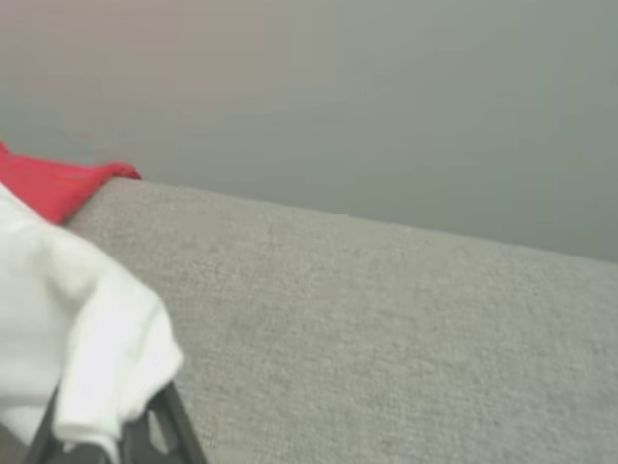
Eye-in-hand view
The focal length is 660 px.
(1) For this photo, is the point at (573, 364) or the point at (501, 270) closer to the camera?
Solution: The point at (573, 364).
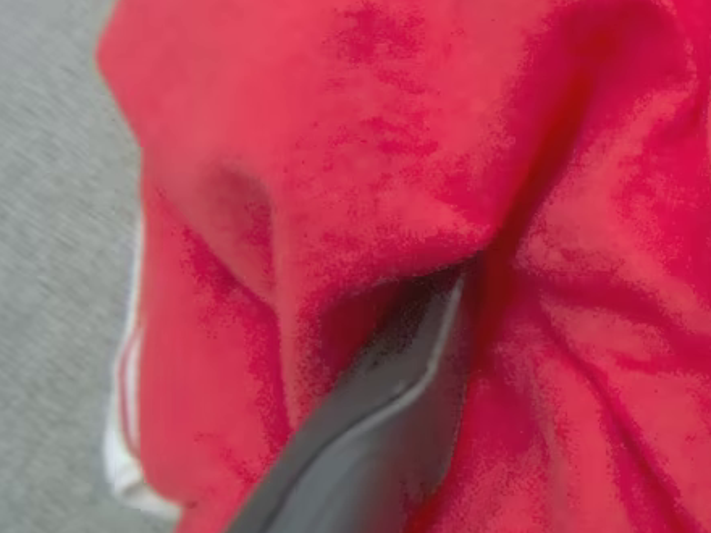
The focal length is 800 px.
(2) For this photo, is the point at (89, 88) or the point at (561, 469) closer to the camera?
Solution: The point at (561, 469).
